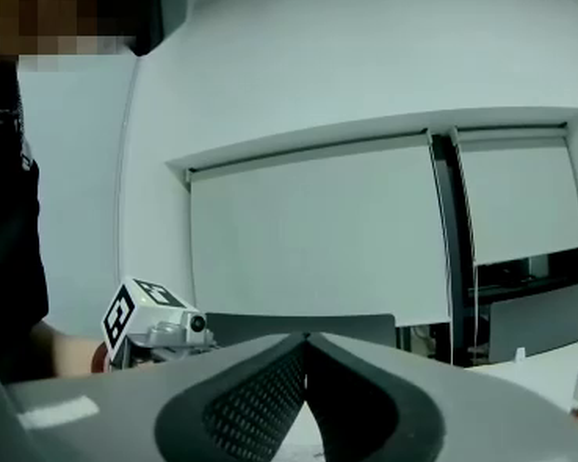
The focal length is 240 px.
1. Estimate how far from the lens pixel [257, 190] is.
about 1060 mm
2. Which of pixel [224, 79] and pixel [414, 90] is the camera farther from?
pixel [224, 79]
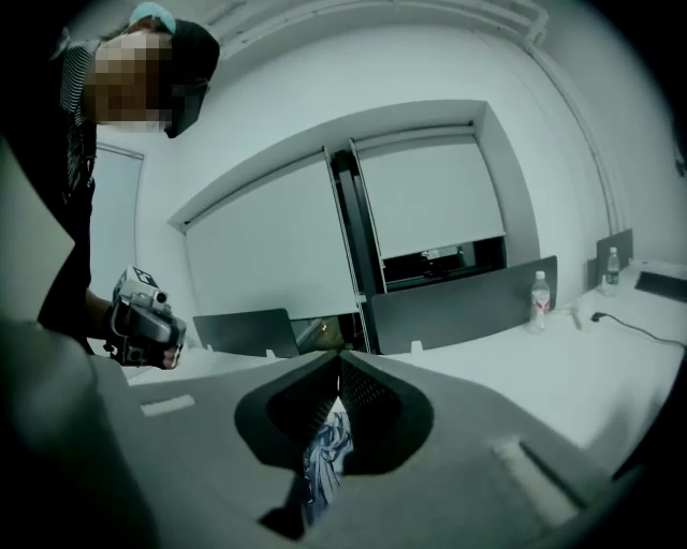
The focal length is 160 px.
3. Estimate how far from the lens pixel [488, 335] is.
about 458 mm
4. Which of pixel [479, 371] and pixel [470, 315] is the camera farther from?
pixel [470, 315]
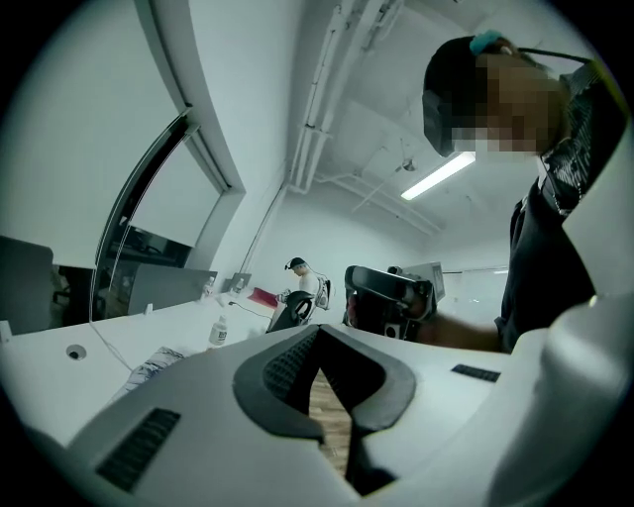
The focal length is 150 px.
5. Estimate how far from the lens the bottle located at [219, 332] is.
about 502 mm
